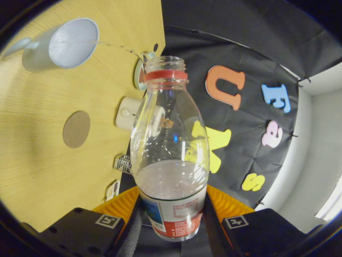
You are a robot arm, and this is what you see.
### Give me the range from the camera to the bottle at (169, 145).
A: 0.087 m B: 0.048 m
A

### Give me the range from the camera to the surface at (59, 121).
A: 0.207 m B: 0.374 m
A

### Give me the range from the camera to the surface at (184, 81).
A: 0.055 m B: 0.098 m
B

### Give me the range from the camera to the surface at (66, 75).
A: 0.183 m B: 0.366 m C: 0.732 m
A

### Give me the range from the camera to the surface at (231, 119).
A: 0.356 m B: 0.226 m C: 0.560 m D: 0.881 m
D

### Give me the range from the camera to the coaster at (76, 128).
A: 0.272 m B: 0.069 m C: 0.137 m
A

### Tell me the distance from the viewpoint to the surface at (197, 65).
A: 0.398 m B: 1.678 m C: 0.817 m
C

